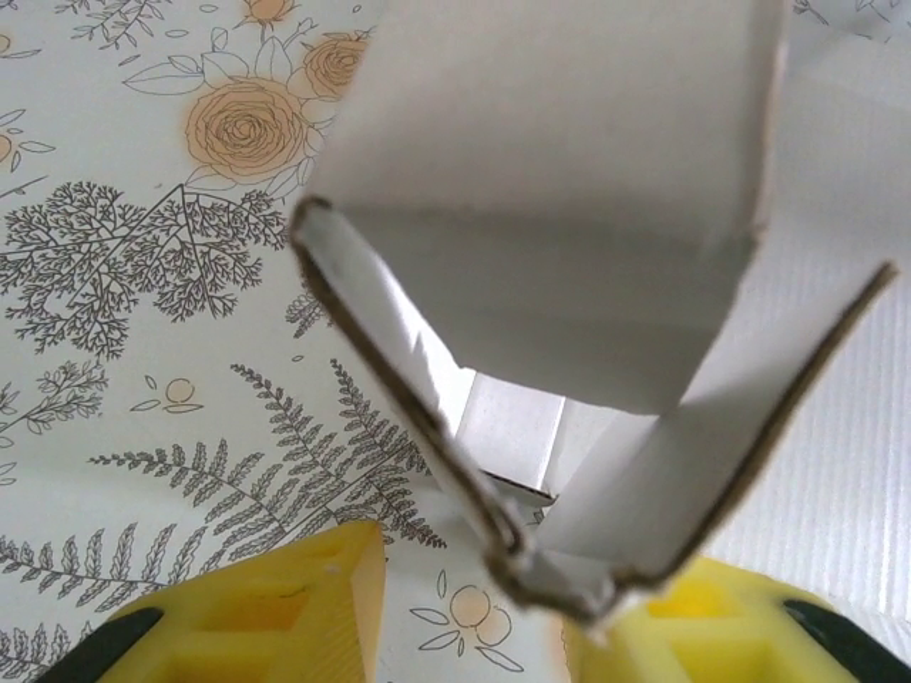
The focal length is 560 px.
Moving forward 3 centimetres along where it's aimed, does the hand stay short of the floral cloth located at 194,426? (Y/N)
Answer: Y
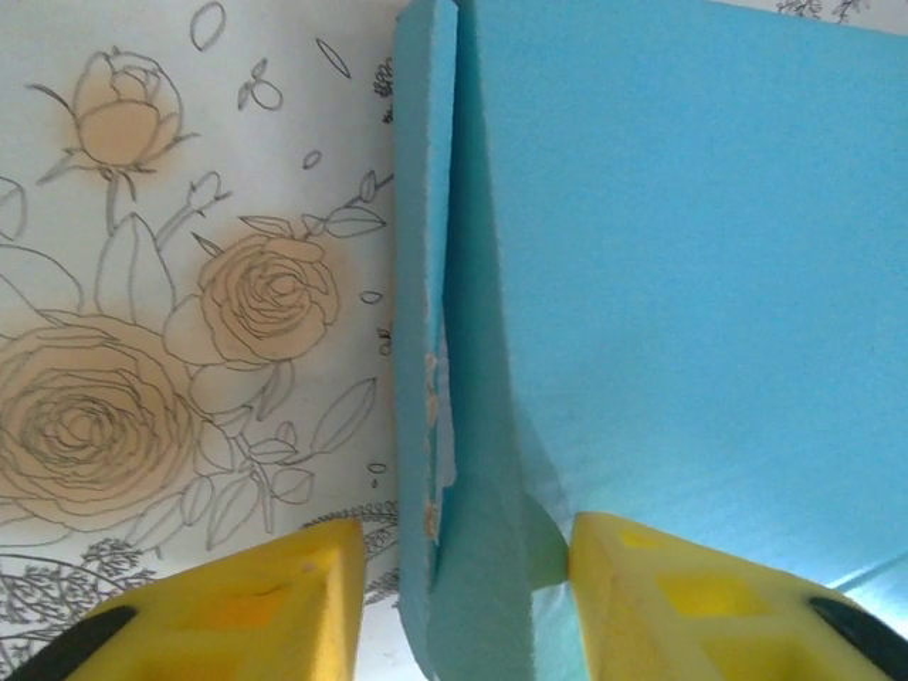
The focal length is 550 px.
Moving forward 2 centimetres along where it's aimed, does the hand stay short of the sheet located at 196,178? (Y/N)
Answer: Y
